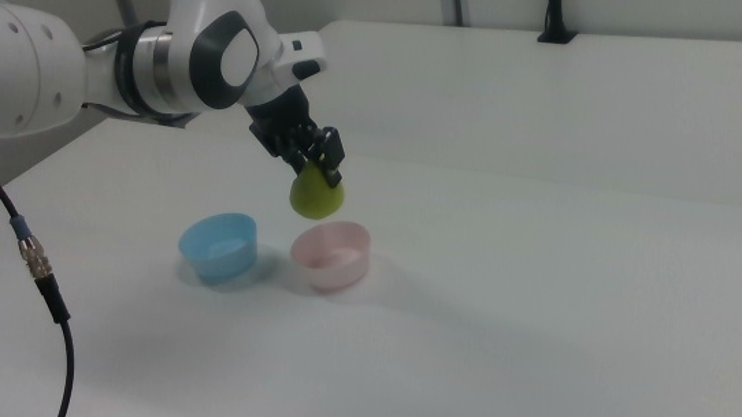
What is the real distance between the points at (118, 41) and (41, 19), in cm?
23.2
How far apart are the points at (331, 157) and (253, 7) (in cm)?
22.4
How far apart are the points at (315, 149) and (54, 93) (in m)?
0.452
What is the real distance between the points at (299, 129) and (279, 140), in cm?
4.5
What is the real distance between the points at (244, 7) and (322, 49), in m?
0.116
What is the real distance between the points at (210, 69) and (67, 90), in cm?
20.2
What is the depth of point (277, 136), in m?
1.096
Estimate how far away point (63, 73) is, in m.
0.685
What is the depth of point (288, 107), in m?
1.039
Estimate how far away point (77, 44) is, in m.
0.706
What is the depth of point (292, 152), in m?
1.155
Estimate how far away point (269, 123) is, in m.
1.047
